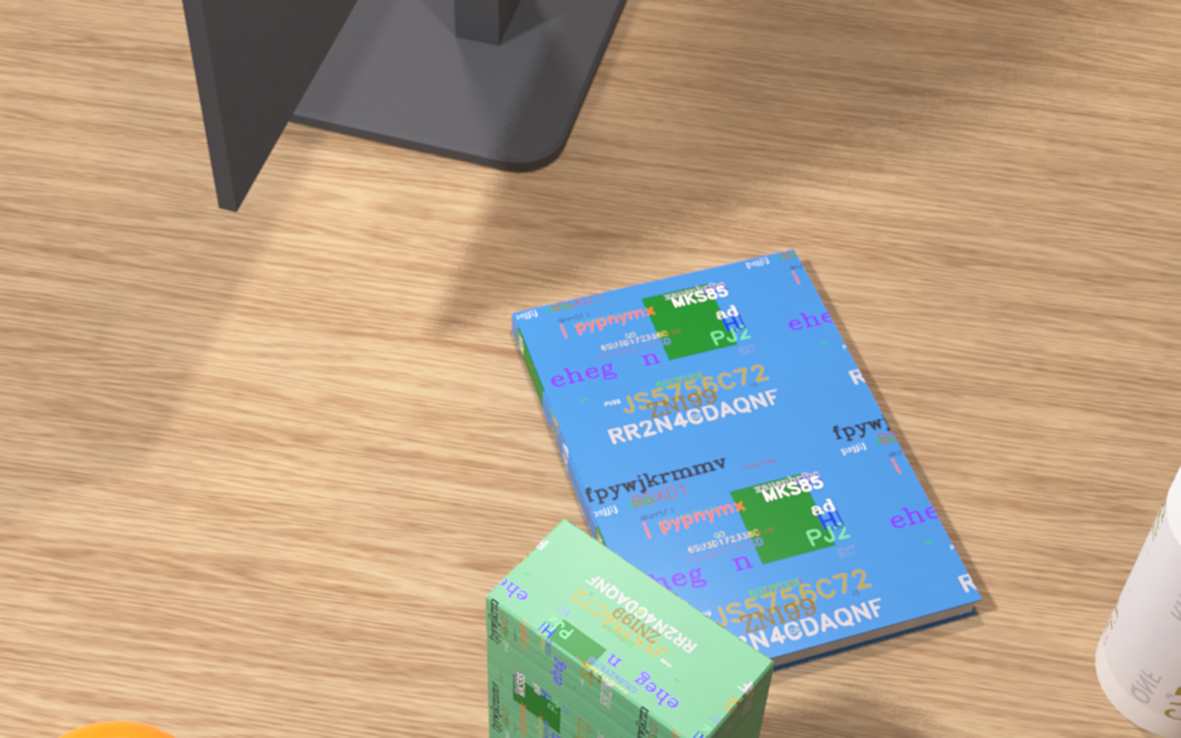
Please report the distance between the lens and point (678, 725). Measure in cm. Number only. 57.0
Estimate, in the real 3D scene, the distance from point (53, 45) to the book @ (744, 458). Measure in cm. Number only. 46.1
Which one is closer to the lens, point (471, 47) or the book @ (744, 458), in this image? book @ (744, 458)
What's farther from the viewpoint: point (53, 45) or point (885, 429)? point (53, 45)
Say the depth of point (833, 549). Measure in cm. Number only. 80.9
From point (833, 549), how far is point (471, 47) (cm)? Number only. 36.8
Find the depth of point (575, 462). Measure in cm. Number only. 83.5
